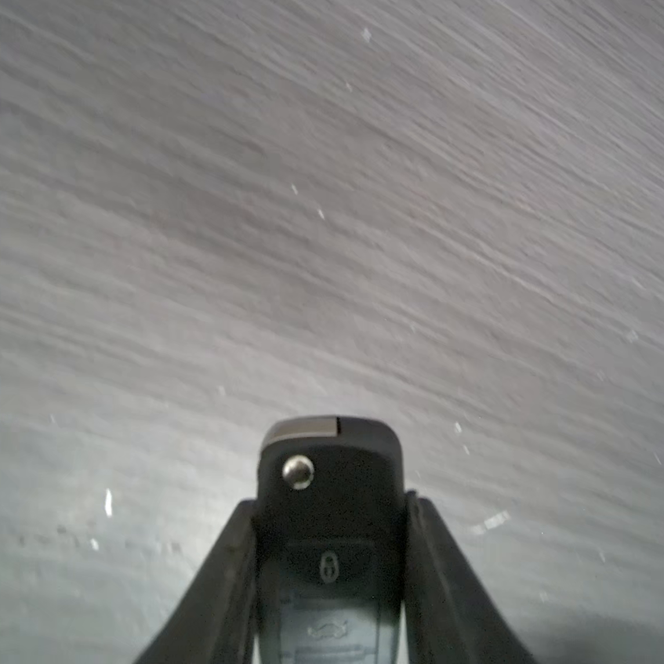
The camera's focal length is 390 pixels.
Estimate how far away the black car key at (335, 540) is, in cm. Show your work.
Actual span ~ 3.1 cm
Edges: (257, 540), (405, 540)
Apparent span = 405 - 257 = 148 px
Distance = focal length * actual span / apparent span = 390 * 3.1 / 148 = 8.2 cm
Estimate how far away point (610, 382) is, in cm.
21.3
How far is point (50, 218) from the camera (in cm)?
14.4
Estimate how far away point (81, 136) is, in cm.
14.3
